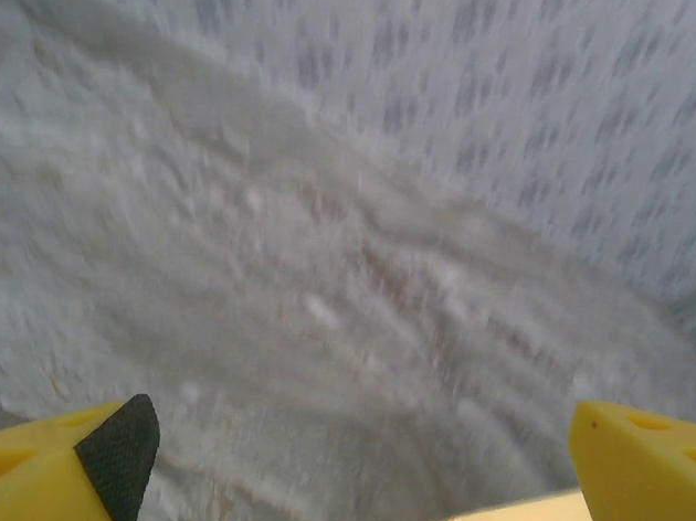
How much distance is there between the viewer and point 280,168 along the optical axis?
404 millimetres

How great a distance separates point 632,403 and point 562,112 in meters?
0.352

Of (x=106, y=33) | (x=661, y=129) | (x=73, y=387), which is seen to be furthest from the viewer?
(x=661, y=129)

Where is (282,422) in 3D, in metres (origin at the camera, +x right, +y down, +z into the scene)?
(-0.040, 0.099, 0.265)

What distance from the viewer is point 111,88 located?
350mm

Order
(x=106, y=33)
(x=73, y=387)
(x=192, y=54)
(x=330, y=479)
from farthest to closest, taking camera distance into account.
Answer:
1. (x=192, y=54)
2. (x=106, y=33)
3. (x=330, y=479)
4. (x=73, y=387)

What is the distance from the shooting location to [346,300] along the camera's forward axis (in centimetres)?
35.2

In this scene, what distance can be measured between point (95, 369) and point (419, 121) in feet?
1.436

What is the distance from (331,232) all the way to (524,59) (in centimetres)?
29.6

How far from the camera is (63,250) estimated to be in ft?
0.839

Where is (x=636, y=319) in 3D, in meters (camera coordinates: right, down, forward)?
(0.431, 0.088, 0.636)

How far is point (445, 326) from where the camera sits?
1.306ft

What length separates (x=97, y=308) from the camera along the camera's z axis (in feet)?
0.811

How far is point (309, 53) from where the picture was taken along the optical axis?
0.471m

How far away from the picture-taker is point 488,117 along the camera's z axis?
0.523 m

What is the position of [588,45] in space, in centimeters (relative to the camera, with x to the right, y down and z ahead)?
(25.7, -23.0, 45.8)

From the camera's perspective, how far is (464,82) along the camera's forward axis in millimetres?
492

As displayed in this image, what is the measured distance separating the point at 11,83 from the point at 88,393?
23.4 centimetres

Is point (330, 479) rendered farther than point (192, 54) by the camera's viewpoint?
No

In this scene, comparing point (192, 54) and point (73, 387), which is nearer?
point (73, 387)

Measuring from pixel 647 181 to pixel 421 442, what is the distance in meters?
0.513

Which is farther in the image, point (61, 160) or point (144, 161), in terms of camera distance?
point (144, 161)

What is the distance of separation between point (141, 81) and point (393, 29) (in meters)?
0.254
